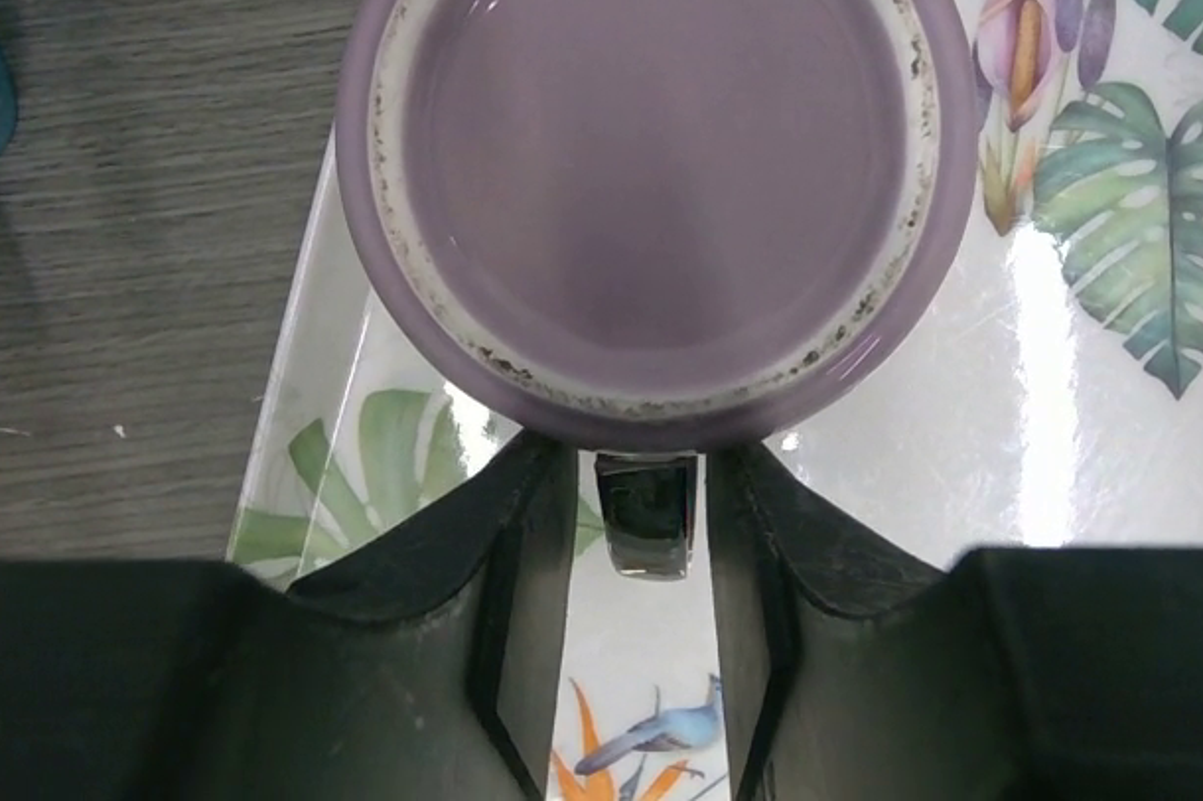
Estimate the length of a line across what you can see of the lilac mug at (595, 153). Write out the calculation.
Physical size ≈ 7.7 cm
Opposite edges: (338, 153), (973, 153)
Size in the image = 973 − 338 = 635 px
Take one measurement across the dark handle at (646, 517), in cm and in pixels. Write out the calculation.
Physical size ≈ 1.6 cm
Opposite edges: (602, 516), (693, 520)
Size in the image = √((693 − 602)² + (520 − 516)²) = 91 px
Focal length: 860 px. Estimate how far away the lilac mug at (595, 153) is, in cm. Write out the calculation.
Distance = focal length × physical size / size in the image = 860 × 7.7 / 635 = 10.4 cm
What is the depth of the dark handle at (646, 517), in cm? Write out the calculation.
Distance = focal length × physical size / size in the image = 860 × 1.6 / 91 = 15.1 cm
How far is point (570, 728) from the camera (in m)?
0.211
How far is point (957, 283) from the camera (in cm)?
19.0
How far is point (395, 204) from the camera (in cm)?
10.6
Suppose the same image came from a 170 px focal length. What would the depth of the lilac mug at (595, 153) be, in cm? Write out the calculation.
Distance = focal length × physical size / size in the image = 170 × 7.7 / 635 = 2.1 cm
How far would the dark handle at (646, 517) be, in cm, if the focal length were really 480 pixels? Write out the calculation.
Distance = focal length × physical size / size in the image = 480 × 1.6 / 91 = 8.4 cm
